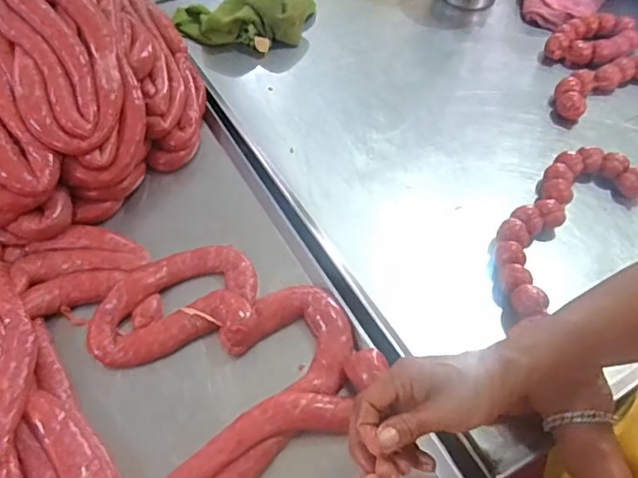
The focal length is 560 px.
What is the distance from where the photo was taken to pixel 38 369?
0.559m

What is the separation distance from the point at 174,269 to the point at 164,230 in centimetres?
7.7

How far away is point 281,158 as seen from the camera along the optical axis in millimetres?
760

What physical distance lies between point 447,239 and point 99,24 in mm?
533

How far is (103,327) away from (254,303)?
0.168 m

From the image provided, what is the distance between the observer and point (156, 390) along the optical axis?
590 millimetres

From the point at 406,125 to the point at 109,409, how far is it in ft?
1.777

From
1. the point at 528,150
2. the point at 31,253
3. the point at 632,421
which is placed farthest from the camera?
the point at 528,150

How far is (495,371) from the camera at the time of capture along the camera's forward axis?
0.437 m

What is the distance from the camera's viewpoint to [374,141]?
0.788 metres

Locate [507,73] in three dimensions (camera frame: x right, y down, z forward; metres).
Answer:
(0.302, -0.266, 0.903)

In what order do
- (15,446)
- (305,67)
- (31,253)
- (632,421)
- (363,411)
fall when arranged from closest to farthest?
1. (363,411)
2. (15,446)
3. (632,421)
4. (31,253)
5. (305,67)

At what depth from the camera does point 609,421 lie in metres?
0.514

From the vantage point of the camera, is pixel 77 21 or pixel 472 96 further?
pixel 472 96

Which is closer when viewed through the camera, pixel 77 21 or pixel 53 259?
pixel 53 259

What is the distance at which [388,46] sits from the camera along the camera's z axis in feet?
3.021

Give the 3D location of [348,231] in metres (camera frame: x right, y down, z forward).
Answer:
(0.036, -0.010, 0.705)

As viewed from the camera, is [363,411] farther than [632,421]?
No

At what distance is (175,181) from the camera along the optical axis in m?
0.747

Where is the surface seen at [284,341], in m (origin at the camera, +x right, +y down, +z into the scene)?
(-0.039, 0.112, 0.618)

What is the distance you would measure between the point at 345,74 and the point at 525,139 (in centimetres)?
28.6

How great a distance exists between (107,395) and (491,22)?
2.802ft

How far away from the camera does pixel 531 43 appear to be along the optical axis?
94.8cm
